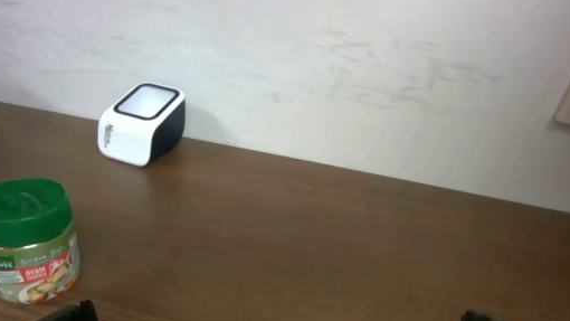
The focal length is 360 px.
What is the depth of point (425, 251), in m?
0.447
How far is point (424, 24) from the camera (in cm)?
51.0
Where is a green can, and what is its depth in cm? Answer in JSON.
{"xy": [19, 208], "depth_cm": 26.7}
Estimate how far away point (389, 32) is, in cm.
52.3
